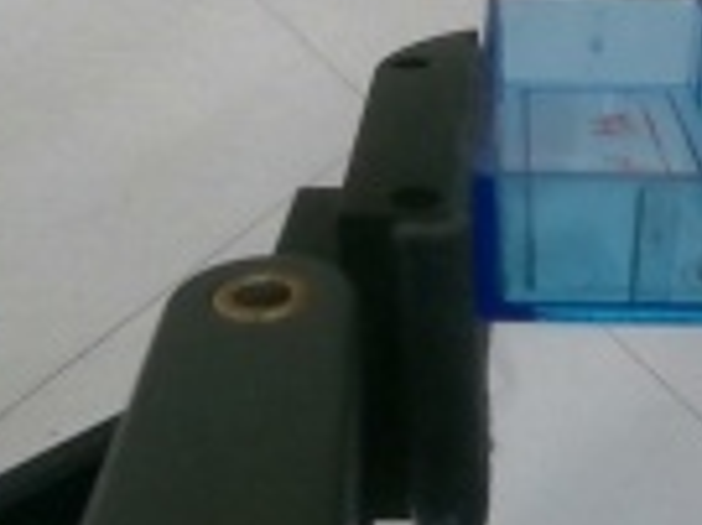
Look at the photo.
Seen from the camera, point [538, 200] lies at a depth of 8.5cm.
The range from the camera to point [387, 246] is 8.5cm.
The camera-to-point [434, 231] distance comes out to 8.2cm.
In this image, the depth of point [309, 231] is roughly 9.6cm.
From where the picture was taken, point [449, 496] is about 9.1cm away.
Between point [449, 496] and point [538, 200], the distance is 2.5cm.
